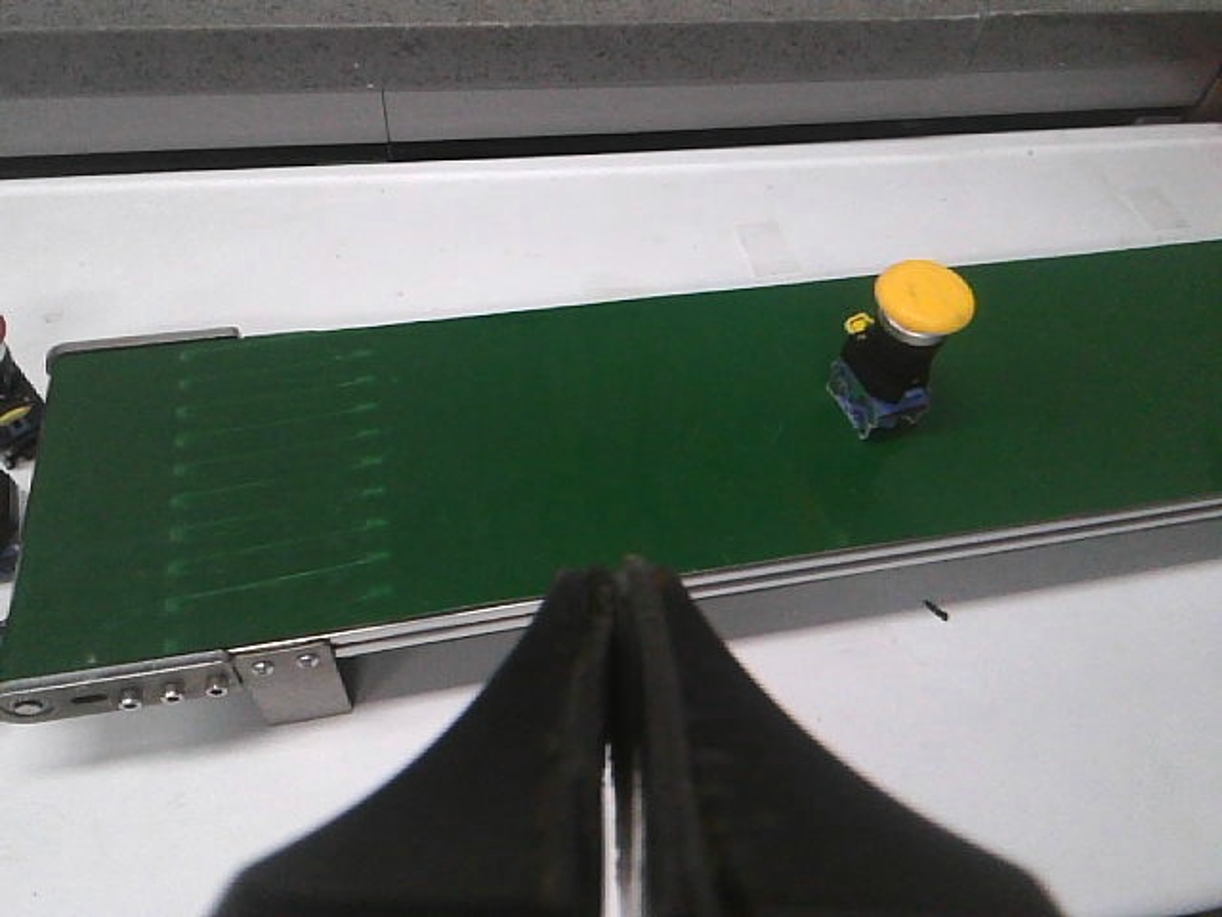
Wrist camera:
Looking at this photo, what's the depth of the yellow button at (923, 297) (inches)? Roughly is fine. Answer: Its depth is about 14 in.
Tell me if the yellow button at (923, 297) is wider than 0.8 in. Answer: Yes.
